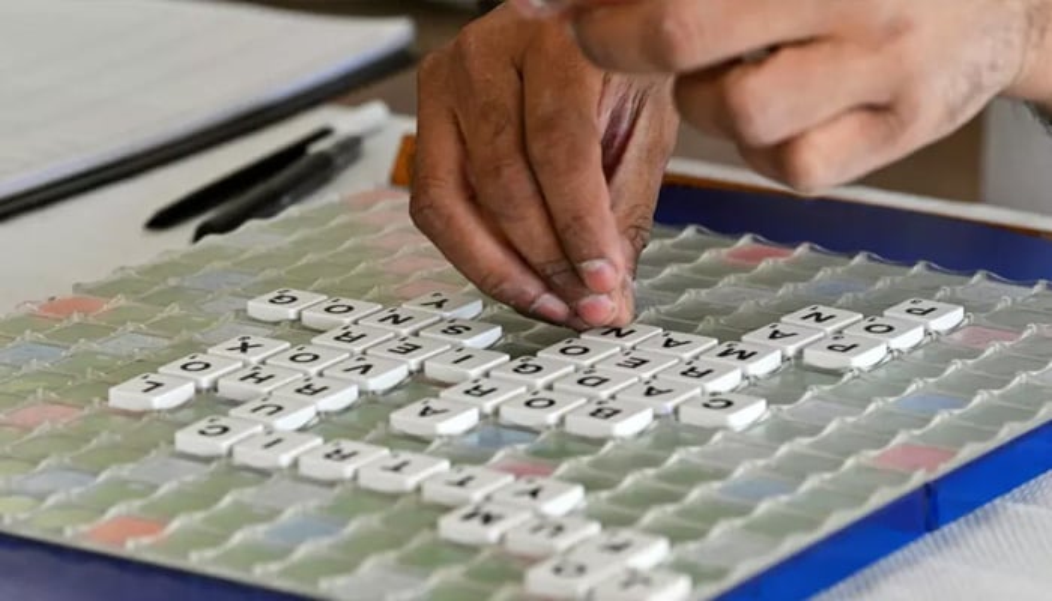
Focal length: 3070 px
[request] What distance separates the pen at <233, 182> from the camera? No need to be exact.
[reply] 141 cm
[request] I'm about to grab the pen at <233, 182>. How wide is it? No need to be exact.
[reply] 1 cm
